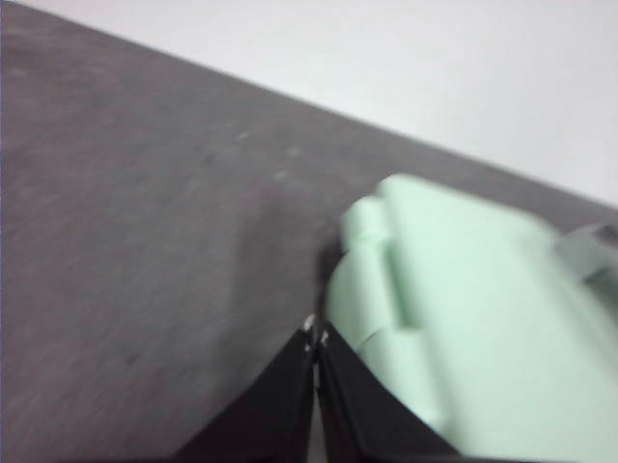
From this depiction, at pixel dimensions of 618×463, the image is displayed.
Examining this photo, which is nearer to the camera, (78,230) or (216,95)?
(78,230)

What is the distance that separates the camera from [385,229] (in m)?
0.304

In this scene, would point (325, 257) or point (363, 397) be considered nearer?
point (363, 397)

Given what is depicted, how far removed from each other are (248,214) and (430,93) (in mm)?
437

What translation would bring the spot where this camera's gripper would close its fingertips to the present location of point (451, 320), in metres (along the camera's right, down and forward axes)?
(0.070, 0.017, 0.109)

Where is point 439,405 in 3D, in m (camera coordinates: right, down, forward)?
(0.053, 0.075, 0.191)

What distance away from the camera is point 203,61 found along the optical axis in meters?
0.658

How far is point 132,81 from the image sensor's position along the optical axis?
1.801 feet

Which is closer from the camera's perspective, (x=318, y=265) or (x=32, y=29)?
(x=318, y=265)

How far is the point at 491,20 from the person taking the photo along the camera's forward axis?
64.0 centimetres

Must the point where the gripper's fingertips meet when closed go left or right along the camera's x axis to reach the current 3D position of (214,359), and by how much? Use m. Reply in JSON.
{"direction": "left", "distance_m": 0.063}

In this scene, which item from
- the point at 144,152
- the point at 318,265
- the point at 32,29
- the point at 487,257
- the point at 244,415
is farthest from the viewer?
the point at 32,29

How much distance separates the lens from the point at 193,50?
648 mm

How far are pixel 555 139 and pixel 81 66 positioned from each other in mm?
739

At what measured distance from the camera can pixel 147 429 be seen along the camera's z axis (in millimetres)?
223

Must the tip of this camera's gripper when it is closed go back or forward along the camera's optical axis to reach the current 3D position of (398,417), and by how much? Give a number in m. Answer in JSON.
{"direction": "back", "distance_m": 0.049}

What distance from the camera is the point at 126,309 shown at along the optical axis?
276 millimetres

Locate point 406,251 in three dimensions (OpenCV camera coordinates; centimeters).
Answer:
(5.7, 1.2, 27.9)

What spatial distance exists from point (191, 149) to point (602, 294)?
38.7 cm

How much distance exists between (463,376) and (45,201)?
1.012 feet

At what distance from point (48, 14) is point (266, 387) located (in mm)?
744

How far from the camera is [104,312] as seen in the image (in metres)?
0.268

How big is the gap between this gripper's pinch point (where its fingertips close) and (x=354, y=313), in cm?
13.4

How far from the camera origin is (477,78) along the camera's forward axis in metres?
0.692

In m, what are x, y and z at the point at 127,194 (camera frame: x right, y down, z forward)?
(-0.157, -0.031, 0.367)

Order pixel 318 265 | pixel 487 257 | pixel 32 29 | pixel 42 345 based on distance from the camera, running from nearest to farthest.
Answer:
pixel 42 345 → pixel 487 257 → pixel 318 265 → pixel 32 29

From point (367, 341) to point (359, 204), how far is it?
12.2 centimetres
